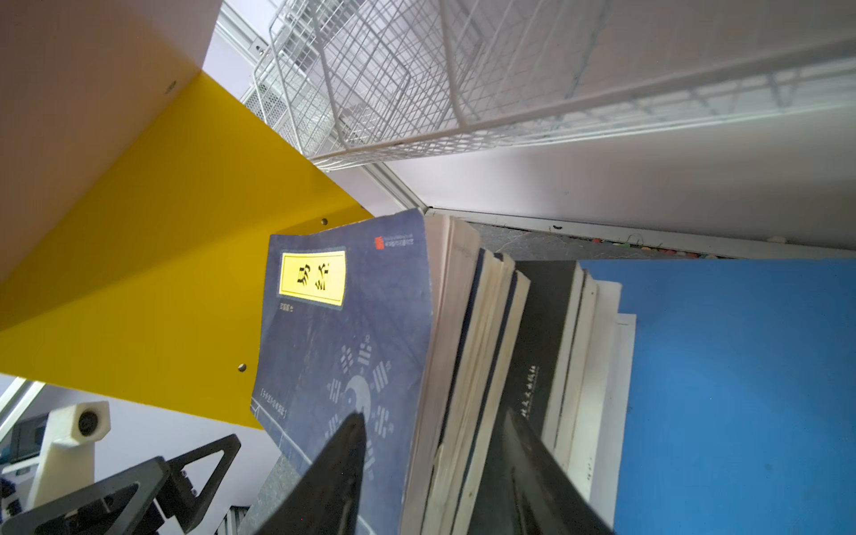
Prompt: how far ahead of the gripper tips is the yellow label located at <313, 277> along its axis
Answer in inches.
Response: 4.0 inches

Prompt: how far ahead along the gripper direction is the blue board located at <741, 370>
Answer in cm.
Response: 4.6 centimetres

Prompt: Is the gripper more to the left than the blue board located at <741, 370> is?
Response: yes

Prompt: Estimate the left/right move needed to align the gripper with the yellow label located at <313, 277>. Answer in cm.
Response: 7.2 centimetres left

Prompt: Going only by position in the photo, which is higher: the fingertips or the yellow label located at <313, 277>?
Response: the yellow label located at <313, 277>

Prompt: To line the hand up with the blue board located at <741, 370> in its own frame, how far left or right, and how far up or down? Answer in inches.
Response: 6.1 inches right, 1.0 inches down

